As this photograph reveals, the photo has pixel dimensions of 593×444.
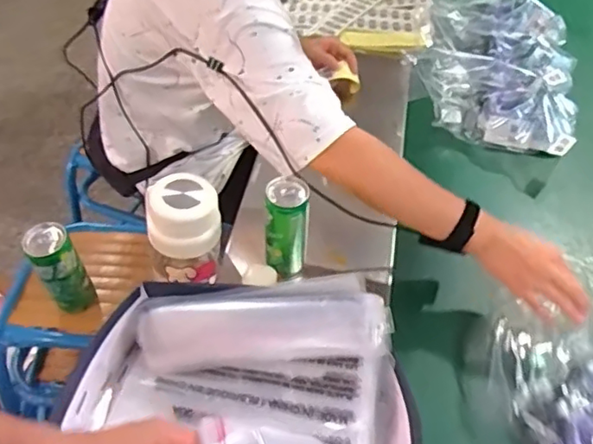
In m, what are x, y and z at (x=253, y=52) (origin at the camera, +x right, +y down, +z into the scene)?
(-0.056, -0.222, 0.780)

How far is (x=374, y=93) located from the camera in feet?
3.56

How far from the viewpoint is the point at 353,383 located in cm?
63.4

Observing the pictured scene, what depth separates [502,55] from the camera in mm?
1118

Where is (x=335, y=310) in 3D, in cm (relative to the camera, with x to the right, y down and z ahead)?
(4.2, 9.4, 63.3)

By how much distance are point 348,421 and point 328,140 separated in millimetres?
344

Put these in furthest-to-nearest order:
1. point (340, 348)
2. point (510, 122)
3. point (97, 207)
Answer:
1. point (97, 207)
2. point (510, 122)
3. point (340, 348)

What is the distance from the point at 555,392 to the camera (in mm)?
693

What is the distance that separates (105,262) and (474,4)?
0.88m

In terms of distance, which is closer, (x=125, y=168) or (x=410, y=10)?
(x=125, y=168)

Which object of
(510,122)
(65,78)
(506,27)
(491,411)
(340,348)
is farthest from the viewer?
(65,78)

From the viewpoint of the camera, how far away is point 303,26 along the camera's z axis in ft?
4.03

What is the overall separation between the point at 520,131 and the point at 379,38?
357mm

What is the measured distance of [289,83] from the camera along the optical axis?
76.5cm

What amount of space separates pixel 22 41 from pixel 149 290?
1.96 meters

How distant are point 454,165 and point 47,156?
1391 millimetres

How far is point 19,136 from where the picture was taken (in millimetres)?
1930

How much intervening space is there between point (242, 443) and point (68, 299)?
42.1 cm

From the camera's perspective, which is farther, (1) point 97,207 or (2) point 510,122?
(1) point 97,207

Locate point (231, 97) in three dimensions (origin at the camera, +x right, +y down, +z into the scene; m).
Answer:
(-0.090, -0.173, 0.825)

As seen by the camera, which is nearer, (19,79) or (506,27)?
(506,27)

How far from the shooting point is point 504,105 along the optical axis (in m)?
1.02

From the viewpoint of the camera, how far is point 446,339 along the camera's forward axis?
80.8 centimetres
